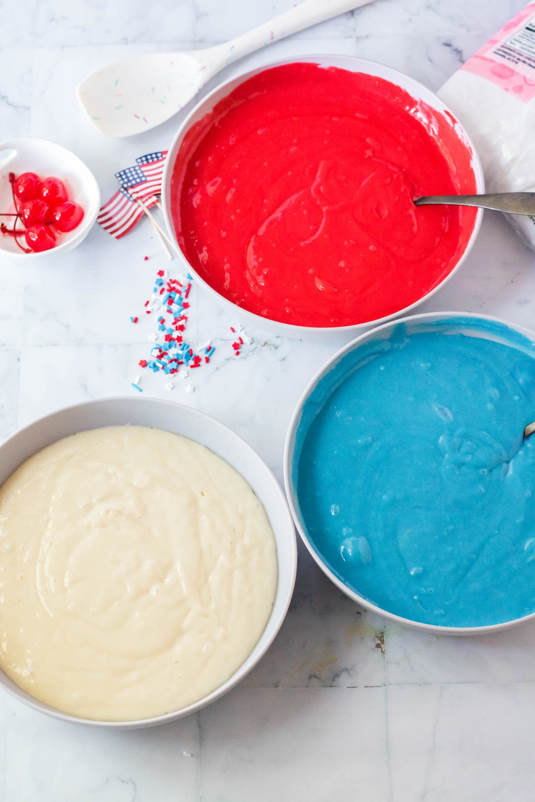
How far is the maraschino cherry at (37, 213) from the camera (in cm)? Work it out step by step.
Opposite edges: (19, 213), (52, 213)
True size ≈ 2.3 cm
Size in pixels = 52 - 19 = 33 px
Focal length ≈ 1590 px
Depth = focal length · true size / size in pixels = 1590 · 2.3 / 33 = 110.8 cm
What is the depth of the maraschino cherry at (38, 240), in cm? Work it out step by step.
Opposite edges: (24, 238), (56, 238)
True size ≈ 2.2 cm
Size in pixels = 56 - 24 = 32 px
Depth = focal length · true size / size in pixels = 1590 · 2.2 / 32 = 109.3 cm
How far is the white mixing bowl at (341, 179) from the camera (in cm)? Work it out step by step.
Opposite edges: (161, 185), (484, 183)
True size ≈ 22.5 cm
Size in pixels = √((484 - 161)² + (185 - 183)²) = 323 px
Depth = focal length · true size / size in pixels = 1590 · 22.5 / 323 = 110.8 cm
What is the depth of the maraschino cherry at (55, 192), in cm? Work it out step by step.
Opposite edges: (53, 176), (53, 207)
True size ≈ 2.2 cm
Size in pixels = 207 - 176 = 31 px
Depth = focal length · true size / size in pixels = 1590 · 2.2 / 31 = 112.8 cm
